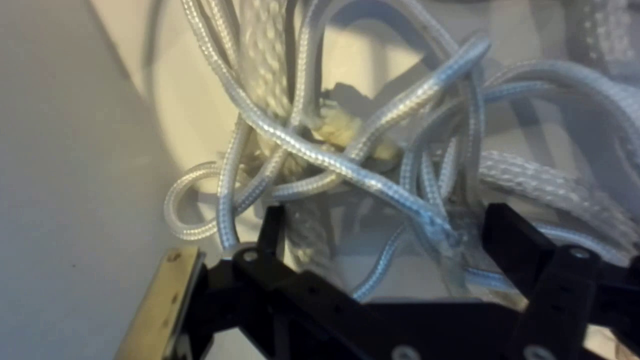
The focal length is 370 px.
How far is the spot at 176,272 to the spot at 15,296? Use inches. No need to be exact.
2 inches.
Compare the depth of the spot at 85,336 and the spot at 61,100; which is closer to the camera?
The spot at 85,336.
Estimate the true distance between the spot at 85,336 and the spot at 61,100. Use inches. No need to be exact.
4 inches.
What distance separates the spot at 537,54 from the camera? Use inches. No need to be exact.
6 inches.
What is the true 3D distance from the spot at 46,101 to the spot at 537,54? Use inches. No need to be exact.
8 inches.
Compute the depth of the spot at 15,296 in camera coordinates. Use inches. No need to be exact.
5 inches.
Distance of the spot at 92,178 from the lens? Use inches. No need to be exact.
6 inches.
